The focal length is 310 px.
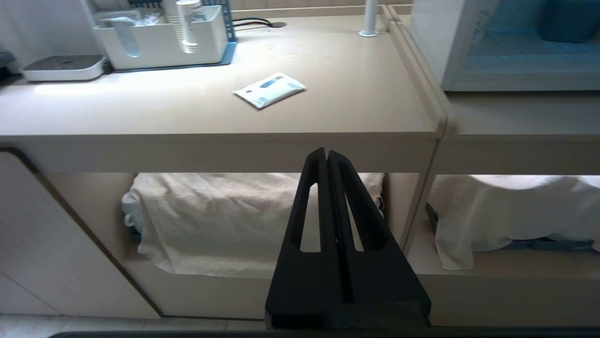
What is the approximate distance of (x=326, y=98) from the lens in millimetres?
611

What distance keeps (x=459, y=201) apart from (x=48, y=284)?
52.38 inches

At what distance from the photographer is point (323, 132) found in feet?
1.733

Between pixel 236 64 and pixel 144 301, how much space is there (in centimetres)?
86.3

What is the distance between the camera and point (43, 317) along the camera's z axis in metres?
1.225

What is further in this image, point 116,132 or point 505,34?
point 505,34

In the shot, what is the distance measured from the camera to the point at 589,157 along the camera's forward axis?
1.728ft

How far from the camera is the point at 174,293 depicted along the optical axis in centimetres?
102.5

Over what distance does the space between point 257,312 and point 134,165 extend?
738 millimetres

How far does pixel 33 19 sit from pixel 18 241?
0.587 metres

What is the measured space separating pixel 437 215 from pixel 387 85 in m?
0.502

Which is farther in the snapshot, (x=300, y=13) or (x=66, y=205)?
(x=300, y=13)

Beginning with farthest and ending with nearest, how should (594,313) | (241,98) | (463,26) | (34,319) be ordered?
(34,319) > (594,313) > (241,98) > (463,26)

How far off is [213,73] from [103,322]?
1106 mm

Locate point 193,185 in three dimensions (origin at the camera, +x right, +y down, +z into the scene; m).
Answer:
(-0.311, 0.036, 0.892)

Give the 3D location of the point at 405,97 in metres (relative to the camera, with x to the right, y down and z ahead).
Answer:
(0.211, -0.149, 0.600)

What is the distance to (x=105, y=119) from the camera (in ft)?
1.964

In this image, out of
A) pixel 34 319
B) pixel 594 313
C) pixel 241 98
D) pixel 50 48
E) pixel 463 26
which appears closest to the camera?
pixel 463 26

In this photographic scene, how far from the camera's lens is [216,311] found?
1115 mm

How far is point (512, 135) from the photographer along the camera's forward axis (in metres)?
0.502

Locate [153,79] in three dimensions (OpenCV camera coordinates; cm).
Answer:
(-34.8, -22.2, 72.1)

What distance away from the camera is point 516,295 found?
2.977ft

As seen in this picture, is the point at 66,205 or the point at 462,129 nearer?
the point at 462,129
